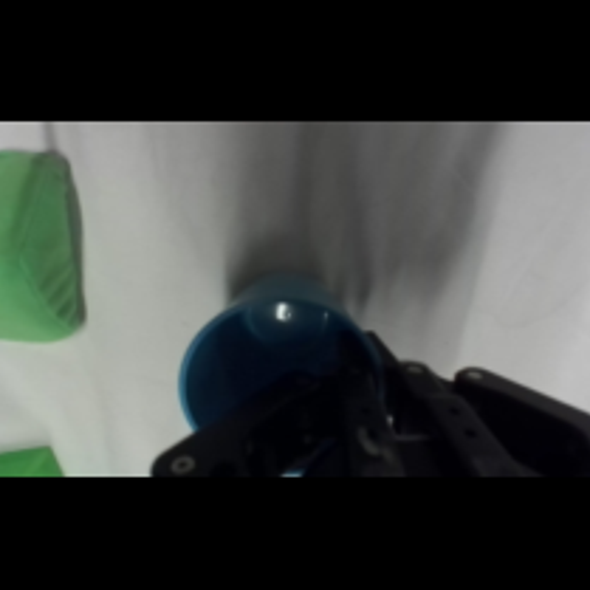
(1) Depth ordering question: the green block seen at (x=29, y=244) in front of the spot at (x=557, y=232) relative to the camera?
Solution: yes
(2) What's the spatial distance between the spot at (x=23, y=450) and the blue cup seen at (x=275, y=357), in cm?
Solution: About 18.5 cm, straight-line.
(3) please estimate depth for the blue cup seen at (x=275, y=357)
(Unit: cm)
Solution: I'd estimate 19.6 cm.
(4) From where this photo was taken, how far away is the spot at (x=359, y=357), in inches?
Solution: Roughly 4.9 in from the viewpoint.
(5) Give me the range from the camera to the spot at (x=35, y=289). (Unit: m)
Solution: I'd estimate 0.161 m.
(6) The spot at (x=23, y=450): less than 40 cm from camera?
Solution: yes
